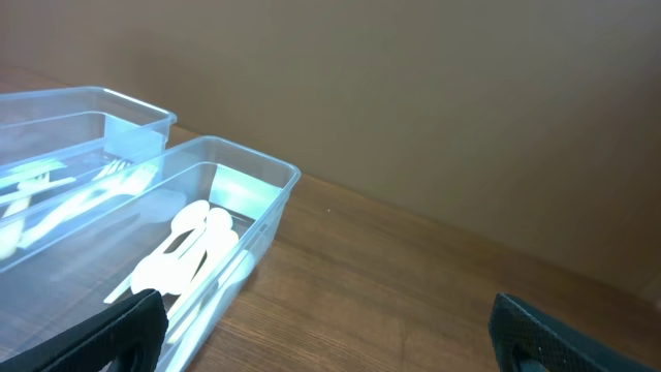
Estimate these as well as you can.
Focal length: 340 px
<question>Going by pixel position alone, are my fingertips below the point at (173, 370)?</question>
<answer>No.</answer>
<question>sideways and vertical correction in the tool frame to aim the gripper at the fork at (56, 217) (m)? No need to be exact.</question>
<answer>0.28 m to the left, 0.10 m down.</answer>
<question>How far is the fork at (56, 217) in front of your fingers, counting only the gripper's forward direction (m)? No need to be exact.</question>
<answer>0.22 m.</answer>
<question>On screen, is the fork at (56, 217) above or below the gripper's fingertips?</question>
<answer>Above.</answer>
